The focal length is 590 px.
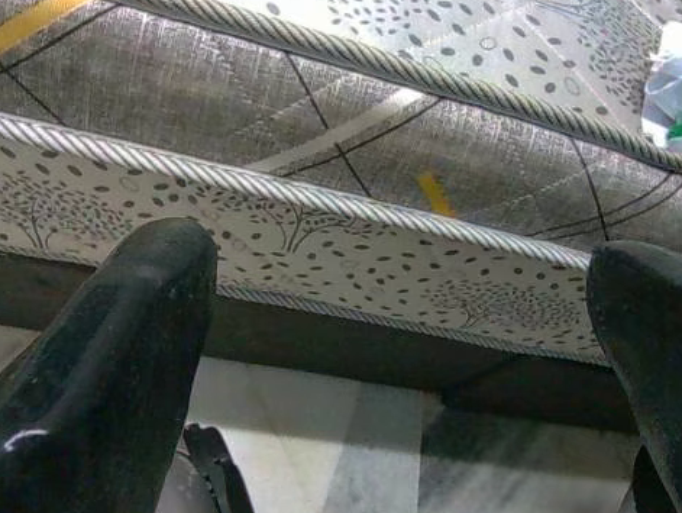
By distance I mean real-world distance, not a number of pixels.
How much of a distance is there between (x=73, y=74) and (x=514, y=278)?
0.781 feet

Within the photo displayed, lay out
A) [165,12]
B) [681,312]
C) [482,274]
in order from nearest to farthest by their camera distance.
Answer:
[681,312]
[165,12]
[482,274]

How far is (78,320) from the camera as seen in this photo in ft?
0.220

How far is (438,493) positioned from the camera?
1.944 feet

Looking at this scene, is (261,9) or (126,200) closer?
(261,9)

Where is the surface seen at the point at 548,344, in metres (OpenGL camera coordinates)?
(0.145, -0.061, -0.410)

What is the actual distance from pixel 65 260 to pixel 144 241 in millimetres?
306

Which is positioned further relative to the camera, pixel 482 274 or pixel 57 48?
pixel 482 274

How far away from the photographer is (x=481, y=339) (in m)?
0.416

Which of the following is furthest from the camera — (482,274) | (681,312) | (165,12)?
(482,274)

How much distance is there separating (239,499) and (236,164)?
0.150m

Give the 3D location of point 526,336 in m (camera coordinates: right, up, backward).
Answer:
(0.127, -0.055, -0.403)

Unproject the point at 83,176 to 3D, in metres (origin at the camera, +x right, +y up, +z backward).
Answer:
(-0.118, 0.037, -0.274)

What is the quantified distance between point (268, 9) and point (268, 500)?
1.463 ft

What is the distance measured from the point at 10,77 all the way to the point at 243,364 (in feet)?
1.251

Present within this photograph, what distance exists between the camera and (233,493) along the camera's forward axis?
0.269m

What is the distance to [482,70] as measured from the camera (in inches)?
10.03

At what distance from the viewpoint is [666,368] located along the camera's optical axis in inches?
3.03

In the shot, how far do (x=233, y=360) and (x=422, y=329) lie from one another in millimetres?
221

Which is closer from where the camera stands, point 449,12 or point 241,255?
point 449,12

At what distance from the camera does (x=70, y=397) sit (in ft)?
0.194

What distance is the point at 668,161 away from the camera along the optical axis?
0.274 meters

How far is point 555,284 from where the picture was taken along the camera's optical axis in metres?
0.328
